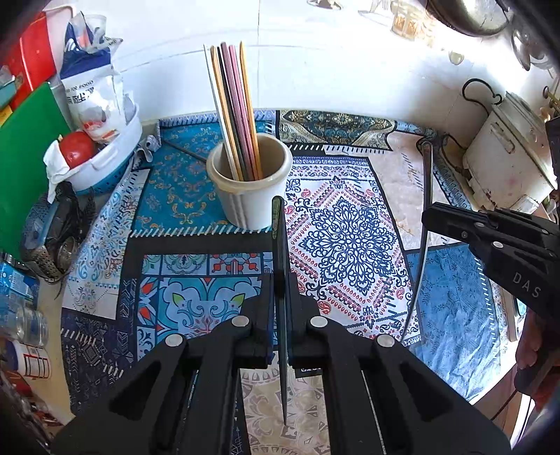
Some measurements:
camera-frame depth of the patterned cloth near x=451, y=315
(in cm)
22.8 centimeters.
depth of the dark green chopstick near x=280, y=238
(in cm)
13.4 centimeters.
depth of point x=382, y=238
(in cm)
28.9 centimeters.
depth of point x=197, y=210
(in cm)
29.6 centimeters.
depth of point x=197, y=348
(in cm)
6.6 centimeters.
